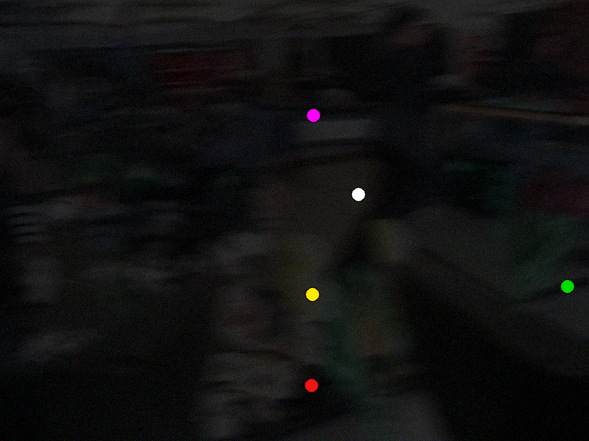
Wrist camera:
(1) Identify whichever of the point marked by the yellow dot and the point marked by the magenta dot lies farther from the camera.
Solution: The point marked by the magenta dot.
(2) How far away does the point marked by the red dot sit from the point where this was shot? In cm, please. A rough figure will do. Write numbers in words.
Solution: Fifty-five centimetres.
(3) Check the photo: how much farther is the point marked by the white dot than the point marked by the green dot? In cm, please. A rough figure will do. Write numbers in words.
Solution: One hundred forty-five centimetres.
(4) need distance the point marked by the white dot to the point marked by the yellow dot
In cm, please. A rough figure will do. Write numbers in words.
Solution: Three hundred fifty-six centimetres.
